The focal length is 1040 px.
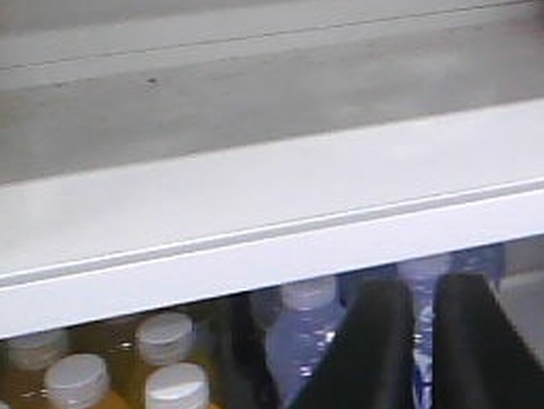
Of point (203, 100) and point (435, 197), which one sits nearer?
point (435, 197)

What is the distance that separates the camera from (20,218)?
686mm

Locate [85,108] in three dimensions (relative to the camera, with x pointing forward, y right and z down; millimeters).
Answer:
(840, -144, -76)

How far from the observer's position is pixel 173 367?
0.720 m

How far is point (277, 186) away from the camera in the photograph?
0.688 m

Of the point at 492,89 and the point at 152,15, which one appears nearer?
the point at 492,89

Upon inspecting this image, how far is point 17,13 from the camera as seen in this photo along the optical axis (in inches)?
34.52

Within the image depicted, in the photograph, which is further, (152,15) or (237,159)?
(152,15)

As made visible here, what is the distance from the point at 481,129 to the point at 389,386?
0.655m

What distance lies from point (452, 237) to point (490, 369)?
1.821 ft

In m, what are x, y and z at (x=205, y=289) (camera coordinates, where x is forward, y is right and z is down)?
(0.629, -0.038, 0.049)

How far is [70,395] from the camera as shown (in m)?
0.714

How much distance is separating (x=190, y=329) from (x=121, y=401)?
66mm

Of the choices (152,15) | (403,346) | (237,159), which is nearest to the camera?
(403,346)

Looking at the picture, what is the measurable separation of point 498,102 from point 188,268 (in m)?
0.286

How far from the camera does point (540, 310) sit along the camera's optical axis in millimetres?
1031

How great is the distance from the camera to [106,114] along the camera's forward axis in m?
0.828

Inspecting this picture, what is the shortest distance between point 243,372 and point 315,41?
290 millimetres

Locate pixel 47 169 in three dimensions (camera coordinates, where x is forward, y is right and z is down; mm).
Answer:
(748, -152, -25)

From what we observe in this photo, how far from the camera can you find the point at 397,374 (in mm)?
95

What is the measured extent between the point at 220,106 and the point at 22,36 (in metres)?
0.187

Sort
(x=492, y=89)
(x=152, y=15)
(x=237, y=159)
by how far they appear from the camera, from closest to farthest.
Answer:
(x=237, y=159) → (x=492, y=89) → (x=152, y=15)

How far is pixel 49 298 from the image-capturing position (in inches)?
24.27
